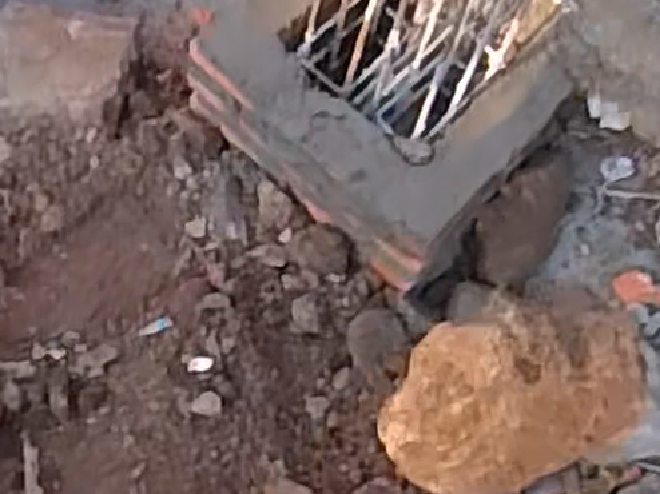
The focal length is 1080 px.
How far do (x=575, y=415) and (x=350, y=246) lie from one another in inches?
25.05

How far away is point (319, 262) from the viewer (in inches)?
56.71

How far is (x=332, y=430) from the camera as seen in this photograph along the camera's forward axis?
1.354m

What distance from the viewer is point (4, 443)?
1.312 meters

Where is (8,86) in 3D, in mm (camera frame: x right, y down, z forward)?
(-436, -220, 1484)

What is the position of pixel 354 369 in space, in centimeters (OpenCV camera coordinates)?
(3.3, 15.6, 140.0)

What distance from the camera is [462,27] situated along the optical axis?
1405mm

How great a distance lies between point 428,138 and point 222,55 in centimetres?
28.6

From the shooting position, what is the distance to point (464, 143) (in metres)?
1.334

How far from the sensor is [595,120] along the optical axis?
139.5cm

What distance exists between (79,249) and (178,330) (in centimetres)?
17.4

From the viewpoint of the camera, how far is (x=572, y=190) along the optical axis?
152.8cm

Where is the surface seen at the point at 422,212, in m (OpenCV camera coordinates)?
(0.114, -0.042, 1.307)

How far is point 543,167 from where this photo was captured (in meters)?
1.446

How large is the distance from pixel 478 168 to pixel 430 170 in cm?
5.9

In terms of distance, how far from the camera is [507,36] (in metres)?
1.391

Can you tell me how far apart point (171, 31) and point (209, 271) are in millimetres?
429
